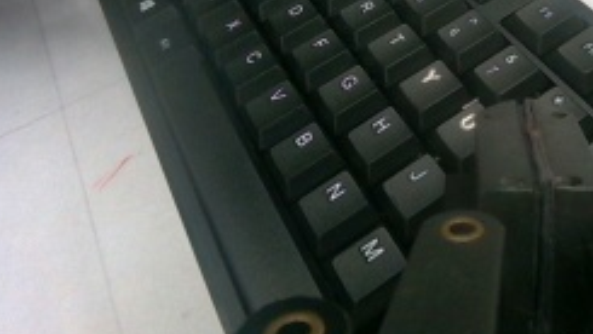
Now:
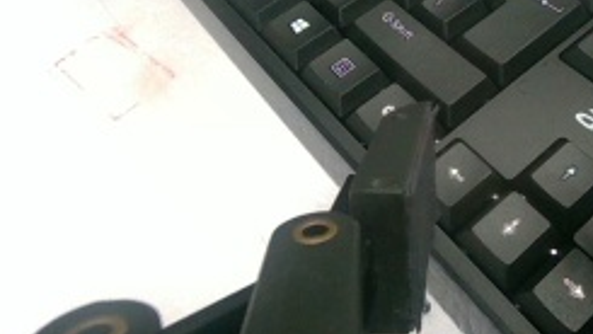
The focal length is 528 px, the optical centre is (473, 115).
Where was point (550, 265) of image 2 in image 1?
out of view
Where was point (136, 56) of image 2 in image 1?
out of view
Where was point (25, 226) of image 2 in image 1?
out of view
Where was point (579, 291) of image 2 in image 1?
out of view
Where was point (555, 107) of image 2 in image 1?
out of view
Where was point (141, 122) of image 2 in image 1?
out of view
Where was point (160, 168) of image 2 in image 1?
out of view
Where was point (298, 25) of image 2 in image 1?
out of view
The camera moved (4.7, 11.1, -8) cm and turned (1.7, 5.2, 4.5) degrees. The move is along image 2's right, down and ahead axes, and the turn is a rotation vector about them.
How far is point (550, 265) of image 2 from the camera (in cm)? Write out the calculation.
In image 1: out of view, so can't triangulate
Depth: about 11.5 cm
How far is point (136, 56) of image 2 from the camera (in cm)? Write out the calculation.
In image 1: out of view, so can't triangulate
Depth: about 18.5 cm
